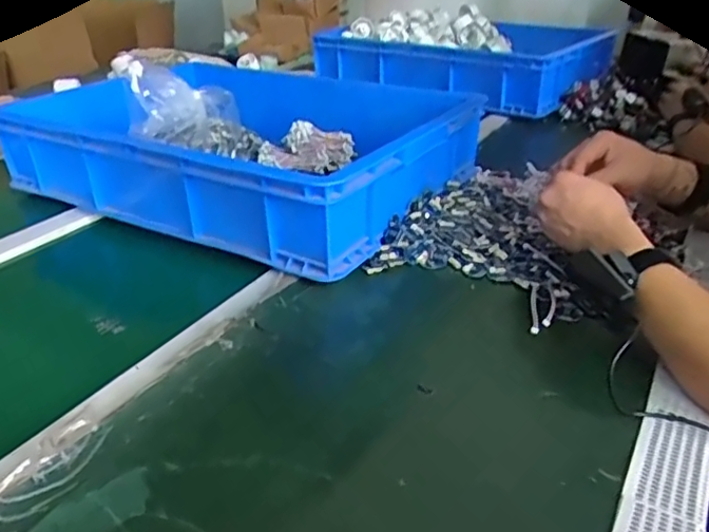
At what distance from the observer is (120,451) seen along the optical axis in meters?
0.46

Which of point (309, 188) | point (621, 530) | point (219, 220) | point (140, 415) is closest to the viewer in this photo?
point (621, 530)

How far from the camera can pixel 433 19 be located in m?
1.50

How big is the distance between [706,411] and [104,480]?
1.510 ft

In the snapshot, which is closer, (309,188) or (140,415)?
(140,415)

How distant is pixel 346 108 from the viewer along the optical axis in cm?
110.6

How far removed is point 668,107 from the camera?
1.21 meters

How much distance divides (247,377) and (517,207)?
0.47 m

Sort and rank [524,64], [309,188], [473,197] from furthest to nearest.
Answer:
[524,64]
[473,197]
[309,188]

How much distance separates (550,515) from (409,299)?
273 mm

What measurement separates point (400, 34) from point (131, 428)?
117.1 cm

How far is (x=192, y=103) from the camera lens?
0.88 meters

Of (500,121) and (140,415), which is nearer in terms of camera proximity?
(140,415)

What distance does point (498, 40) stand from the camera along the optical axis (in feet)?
4.96

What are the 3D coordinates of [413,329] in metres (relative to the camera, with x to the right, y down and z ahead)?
(0.057, 0.062, 0.603)

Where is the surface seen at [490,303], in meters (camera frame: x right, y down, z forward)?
(0.141, 0.039, 0.645)

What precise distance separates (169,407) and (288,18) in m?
1.56

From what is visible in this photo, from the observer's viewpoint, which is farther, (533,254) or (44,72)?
(44,72)

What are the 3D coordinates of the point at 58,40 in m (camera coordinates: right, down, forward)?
(-1.039, -0.791, 2.177)

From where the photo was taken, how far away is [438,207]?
79.6cm

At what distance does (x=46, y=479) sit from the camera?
424mm

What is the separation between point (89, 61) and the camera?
220.0cm

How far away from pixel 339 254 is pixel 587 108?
823 mm
